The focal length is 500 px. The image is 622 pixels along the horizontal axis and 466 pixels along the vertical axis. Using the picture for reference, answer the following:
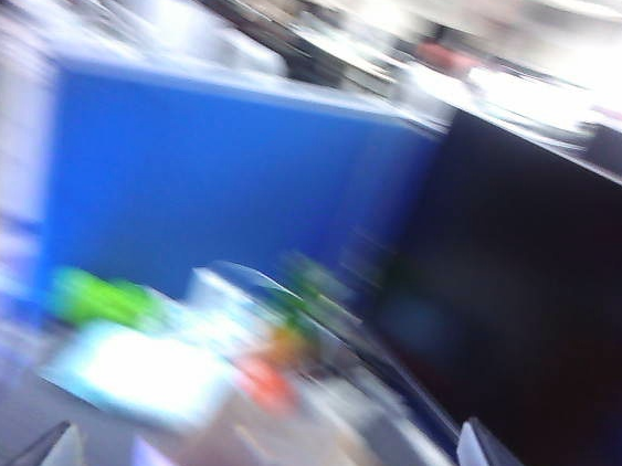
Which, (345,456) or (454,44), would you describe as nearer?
(345,456)

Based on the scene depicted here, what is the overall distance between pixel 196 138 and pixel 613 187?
0.553 meters

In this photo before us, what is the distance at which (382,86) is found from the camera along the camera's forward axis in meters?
2.868

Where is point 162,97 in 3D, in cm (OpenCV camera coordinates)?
(-20.9, -19.1, 71.5)

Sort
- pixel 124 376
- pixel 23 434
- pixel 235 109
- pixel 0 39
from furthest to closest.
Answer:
pixel 0 39
pixel 235 109
pixel 124 376
pixel 23 434

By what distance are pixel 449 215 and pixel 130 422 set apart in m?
0.510

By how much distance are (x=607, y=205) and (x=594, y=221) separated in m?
0.019

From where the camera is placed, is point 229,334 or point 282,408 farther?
point 229,334

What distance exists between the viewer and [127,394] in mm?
687

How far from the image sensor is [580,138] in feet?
2.567

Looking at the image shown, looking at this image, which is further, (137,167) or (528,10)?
(528,10)

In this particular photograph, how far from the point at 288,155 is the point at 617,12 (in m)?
2.807

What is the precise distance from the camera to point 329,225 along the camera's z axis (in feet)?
3.152

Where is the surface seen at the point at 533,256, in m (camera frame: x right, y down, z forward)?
(0.242, 0.026, 0.547)

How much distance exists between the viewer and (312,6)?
3274 mm

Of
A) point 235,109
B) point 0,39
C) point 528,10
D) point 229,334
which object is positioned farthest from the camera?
point 528,10

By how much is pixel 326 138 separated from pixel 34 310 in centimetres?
53.9

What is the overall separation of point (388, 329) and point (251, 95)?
1.347 feet

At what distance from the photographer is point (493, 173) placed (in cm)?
59.4

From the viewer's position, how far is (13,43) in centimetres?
181.8

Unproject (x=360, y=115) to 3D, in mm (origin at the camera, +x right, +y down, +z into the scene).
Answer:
(87, -206, 876)

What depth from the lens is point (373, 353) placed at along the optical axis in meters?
0.849

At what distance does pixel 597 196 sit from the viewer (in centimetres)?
49.0
